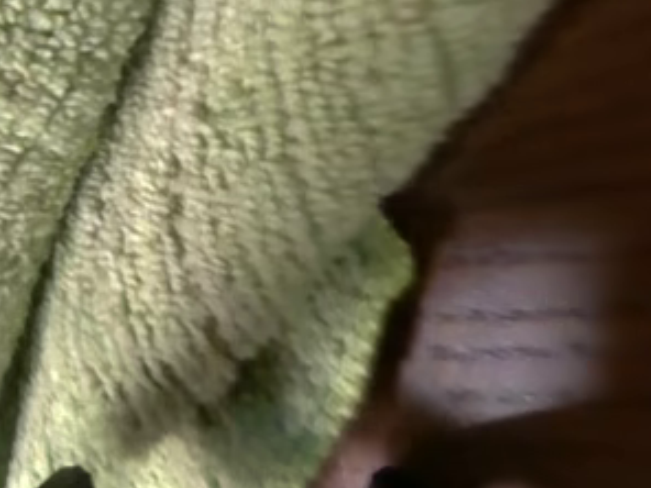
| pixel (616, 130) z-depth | 6.9 cm. |
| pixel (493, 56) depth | 7.0 cm. |
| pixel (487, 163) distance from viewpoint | 7.6 cm. |
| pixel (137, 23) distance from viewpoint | 7.9 cm. |
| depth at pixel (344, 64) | 6.9 cm. |
